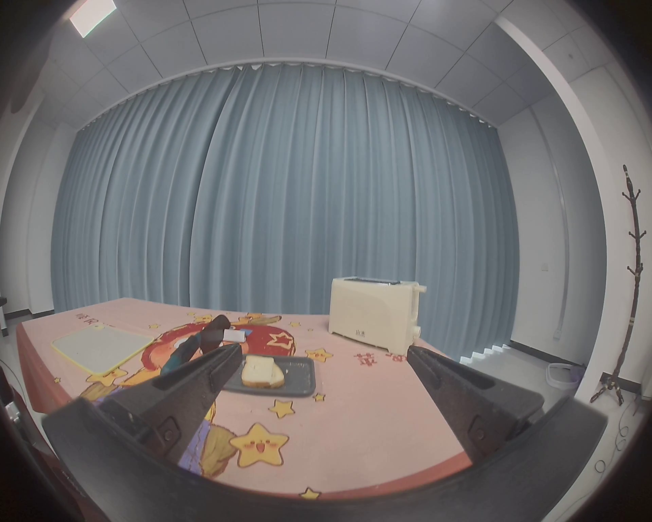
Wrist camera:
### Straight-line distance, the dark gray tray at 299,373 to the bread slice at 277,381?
Close to 5.5 centimetres.

